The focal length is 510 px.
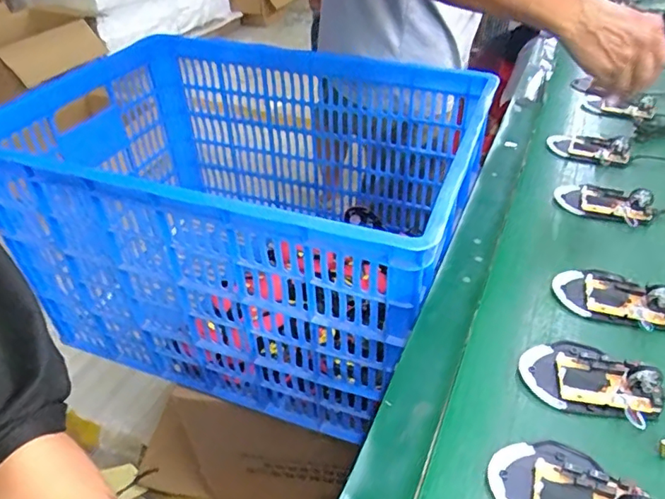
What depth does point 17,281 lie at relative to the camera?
1.028ft

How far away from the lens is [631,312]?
0.477 m

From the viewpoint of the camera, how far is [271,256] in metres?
0.586

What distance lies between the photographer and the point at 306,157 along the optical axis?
3.346ft

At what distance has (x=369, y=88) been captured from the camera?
2.926 ft

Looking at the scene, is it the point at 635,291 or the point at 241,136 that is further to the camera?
the point at 241,136

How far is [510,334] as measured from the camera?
18.90 inches

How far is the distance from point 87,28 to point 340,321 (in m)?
2.396

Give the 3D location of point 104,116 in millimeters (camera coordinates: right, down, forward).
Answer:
(-392, -229, 896)

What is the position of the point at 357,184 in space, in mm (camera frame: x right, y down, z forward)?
(51, -128, 1018)

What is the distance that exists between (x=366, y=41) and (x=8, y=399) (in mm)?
741

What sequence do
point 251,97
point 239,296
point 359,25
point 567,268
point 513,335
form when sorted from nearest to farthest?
1. point 513,335
2. point 567,268
3. point 239,296
4. point 359,25
5. point 251,97

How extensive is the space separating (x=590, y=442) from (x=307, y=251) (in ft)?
1.038

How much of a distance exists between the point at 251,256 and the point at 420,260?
203 mm

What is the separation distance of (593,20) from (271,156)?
0.650 metres

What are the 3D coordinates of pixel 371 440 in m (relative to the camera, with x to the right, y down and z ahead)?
(0.031, 0.150, 0.402)

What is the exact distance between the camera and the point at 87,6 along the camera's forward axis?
240.8 centimetres

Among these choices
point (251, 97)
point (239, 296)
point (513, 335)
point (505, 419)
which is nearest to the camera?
point (505, 419)

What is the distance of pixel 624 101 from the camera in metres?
0.791

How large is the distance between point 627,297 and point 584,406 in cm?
13.9

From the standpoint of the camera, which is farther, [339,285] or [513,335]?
[339,285]

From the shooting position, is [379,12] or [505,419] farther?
[379,12]

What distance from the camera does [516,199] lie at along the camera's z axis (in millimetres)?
661
